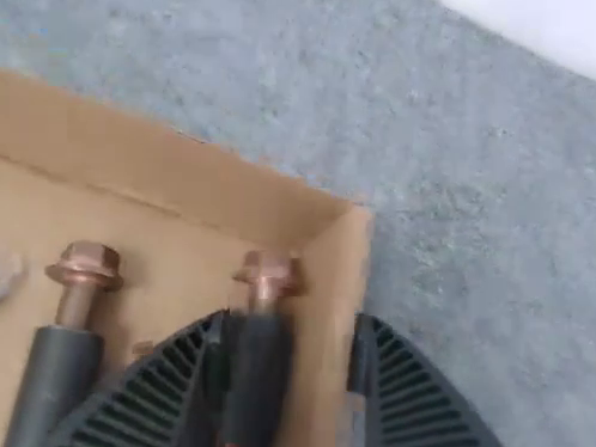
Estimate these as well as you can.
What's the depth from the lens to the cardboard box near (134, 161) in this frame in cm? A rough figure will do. 16cm
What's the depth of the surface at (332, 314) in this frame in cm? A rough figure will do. 14cm
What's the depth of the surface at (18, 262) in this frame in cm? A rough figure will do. 16cm
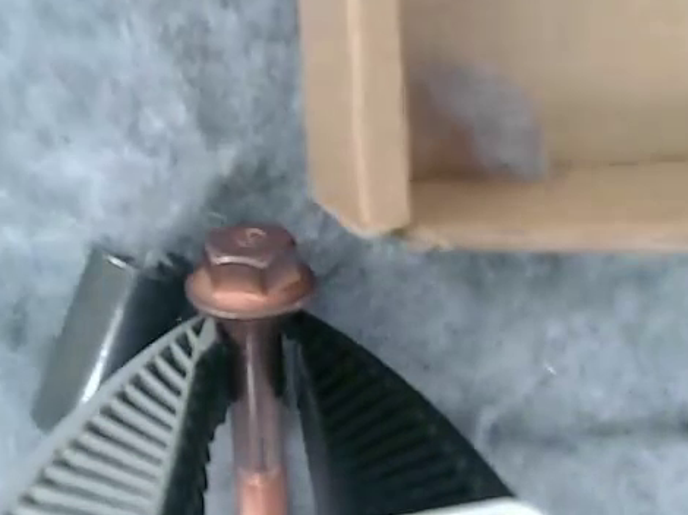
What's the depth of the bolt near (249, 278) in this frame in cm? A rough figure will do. 10cm
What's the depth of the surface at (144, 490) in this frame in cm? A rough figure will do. 8cm
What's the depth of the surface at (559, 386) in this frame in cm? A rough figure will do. 14cm
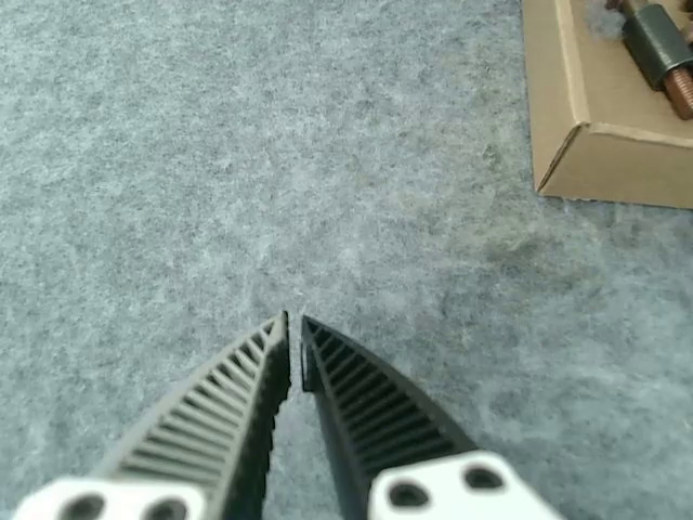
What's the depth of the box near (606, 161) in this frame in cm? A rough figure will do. 17cm
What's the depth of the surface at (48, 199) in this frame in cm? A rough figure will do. 19cm
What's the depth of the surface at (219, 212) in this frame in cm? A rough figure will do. 19cm
